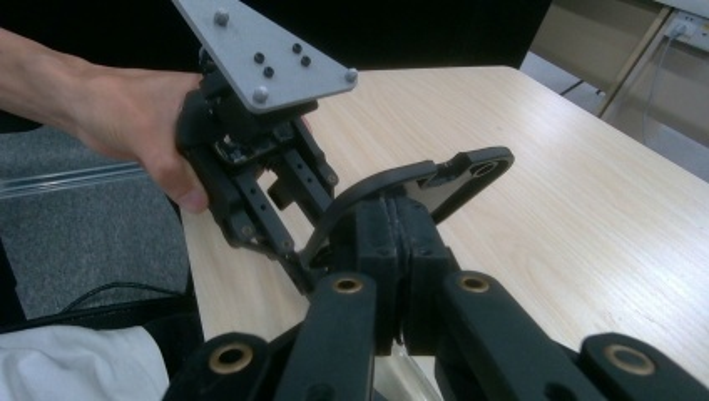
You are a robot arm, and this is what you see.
Which is the far one, the spot at pixel (490, 294) or the spot at pixel (350, 132)?
A) the spot at pixel (490, 294)
B) the spot at pixel (350, 132)
B)
need distance the spot at pixel (683, 159) to the spot at pixel (153, 152)
A) 85 centimeters
B) 167 centimeters
B)
Estimate the camera's range to the spot at pixel (156, 104).
A) 19 centimeters
B) 38 centimeters
A)
What is the depth value of the spot at pixel (153, 152)?
A) 27 centimeters
B) 18 centimeters
B)
Does the spot at pixel (683, 159) appear deeper in the image than the spot at pixel (571, 266)?
A) Yes
B) No
A)
I'd like to know the distance between the spot at pixel (534, 34) and the spot at pixel (490, 294).
A) 75 centimeters
B) 539 centimeters
C) 145 centimeters
D) 280 centimeters
C)
Distance of the spot at pixel (534, 34) from the lens?
A) 65 centimeters
B) 238 centimeters
C) 125 centimeters
C)
